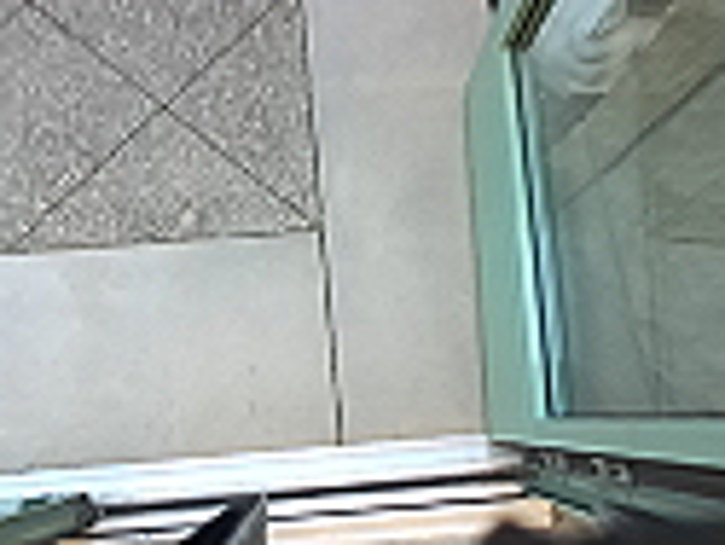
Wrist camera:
What's the depth of the point at <548, 489> in this frame? In cm, please. Answer: 99.9 centimetres.
Any idea how far the point at <310, 95> is from the point at <548, 489>? In cm, please. Answer: 94.6 centimetres.
Between the point at <310, 95> and the point at <513, 368>, which is at greater depth? Answer: The point at <310, 95>.
Give the depth of the point at <31, 171> relative to the camera. In cm, please. Answer: 111.6 centimetres.
